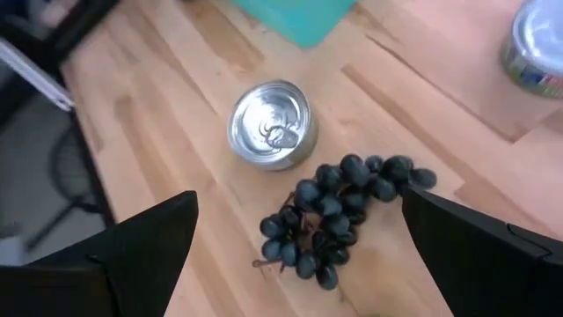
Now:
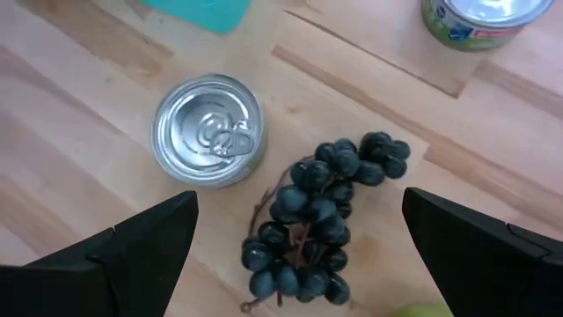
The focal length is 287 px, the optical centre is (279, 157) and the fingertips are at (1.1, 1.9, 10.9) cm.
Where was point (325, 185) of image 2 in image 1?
[340, 189]
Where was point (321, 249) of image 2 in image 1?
[329, 243]
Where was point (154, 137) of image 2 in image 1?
[230, 120]
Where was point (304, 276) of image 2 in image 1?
[302, 255]
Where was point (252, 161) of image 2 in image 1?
[292, 155]
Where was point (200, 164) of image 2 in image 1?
[255, 147]
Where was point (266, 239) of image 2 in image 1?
[284, 217]
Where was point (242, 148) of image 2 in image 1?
[288, 143]
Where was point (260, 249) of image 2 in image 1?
[275, 222]
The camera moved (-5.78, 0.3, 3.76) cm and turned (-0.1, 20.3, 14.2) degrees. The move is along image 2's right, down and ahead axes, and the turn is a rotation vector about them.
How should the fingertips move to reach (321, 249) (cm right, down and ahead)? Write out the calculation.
In image 1: (329, 243)
Lens distortion: small
Without the rotation = (329, 243) rotated by (0.1, -20.3, -14.2) degrees = (247, 239)
Parallax in x = 247 - 321 = -74 px
Pixels from centre = 247 - 279 = -32 px
Depth = (focal length * move right - pixels from centre * move ahead) / parallax = (287 * (-5.78) - (-32) * 3.76) / (-74) = (-1658.86 - (-120.32)) / (-74) = -1538.54 / (-74) = 20.8 cm
Right of the camera = (x - centre x) * depth / focal length = (321 - 279) * 20.8 / 287 = 3.0 cm
Down from the camera = (y - centre y) * depth / focal length = (249 - 157) * 20.8 / 287 = 6.7 cm
From the fingertips = (right, down, depth) - fingertips = (3.0, 6.7, 20.8) - (1.1, 1.9, 10.9) = (1.9, 4.8, 9.9) cm
Between the fingers? no
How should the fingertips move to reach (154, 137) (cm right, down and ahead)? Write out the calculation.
In image 1: (230, 120)
Lens distortion: small
Without the rotation = (230, 120) rotated by (0.1, -20.3, -14.2) degrees = (105, 143)
Parallax in x = 105 - 154 = -49 px
Pixels from centre = 105 - 279 = -174 px
Depth = (focal length * move right - pixels from centre * move ahead) / parallax = (287 * (-5.78) - (-174) * 3.76) / (-49) = (-1658.86 - (-654.24)) / (-49) = -1004.62 / (-49) = 20.5 cm
Right of the camera = (x - centre x) * depth / focal length = (154 - 279) * 20.5 / 287 = -8.9 cm
Down from the camera = (y - centre y) * depth / focal length = (137 - 157) * 20.5 / 287 = -1.4 cm
From the fingertips = (right, down, depth) - fingertips = (-8.9, -1.4, 20.5) - (1.1, 1.9, 10.9) = (-10.0, -3.3, 9.6) cm
Between the fingers? no
